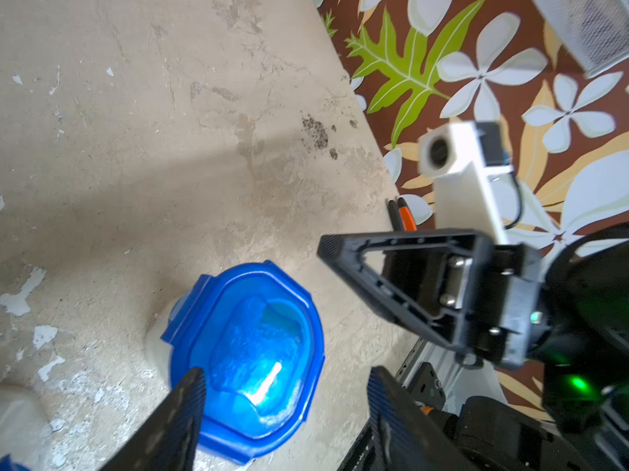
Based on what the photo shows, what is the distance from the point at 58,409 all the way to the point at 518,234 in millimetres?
645

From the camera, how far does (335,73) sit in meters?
0.499

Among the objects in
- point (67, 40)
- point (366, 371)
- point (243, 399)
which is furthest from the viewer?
point (366, 371)

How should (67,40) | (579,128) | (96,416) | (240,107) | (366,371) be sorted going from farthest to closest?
(579,128)
(366,371)
(240,107)
(67,40)
(96,416)

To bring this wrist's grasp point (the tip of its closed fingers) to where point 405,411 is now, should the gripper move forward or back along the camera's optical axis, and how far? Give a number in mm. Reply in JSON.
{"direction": "back", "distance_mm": 20}

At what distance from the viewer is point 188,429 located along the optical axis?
0.254 ft

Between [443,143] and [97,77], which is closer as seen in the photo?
[443,143]

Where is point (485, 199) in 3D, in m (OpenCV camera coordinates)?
(0.111, -0.022, 0.184)

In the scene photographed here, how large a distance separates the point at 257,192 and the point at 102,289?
18.7cm

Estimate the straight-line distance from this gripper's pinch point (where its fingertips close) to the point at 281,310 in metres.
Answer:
0.052

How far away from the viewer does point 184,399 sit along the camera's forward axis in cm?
7.4

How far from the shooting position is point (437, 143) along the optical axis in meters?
0.202

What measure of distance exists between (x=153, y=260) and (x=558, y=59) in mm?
573

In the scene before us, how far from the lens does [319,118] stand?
0.441 metres

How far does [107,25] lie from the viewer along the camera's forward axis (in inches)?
10.04

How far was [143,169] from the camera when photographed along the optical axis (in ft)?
0.811

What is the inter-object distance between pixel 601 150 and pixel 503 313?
0.417 metres

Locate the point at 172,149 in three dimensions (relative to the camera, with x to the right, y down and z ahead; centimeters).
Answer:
(-15.4, -8.7, 27.1)

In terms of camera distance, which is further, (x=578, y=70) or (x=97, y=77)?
(x=578, y=70)

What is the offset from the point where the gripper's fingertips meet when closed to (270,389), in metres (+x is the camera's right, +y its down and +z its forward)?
(-0.014, 0.023, 0.036)

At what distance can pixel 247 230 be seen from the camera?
307 mm

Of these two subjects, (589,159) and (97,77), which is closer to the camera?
(97,77)

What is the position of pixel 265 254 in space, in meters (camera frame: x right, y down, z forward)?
(-0.060, 0.022, 0.317)

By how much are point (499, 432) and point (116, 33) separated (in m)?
0.567

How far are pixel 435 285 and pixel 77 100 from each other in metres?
0.329

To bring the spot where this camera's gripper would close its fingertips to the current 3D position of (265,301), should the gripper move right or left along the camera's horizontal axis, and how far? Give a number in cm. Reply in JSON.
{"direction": "left", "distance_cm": 1.8}

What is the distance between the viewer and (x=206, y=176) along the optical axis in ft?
0.951
